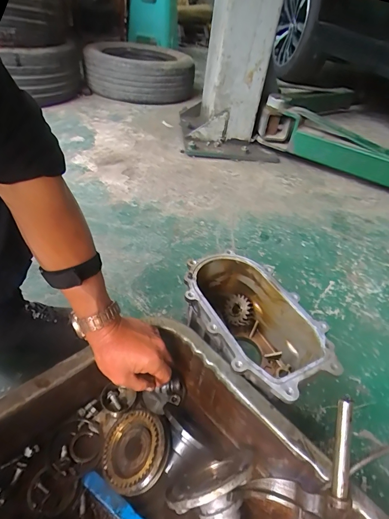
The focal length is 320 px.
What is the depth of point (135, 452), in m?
0.40
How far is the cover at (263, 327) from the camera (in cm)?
53.7
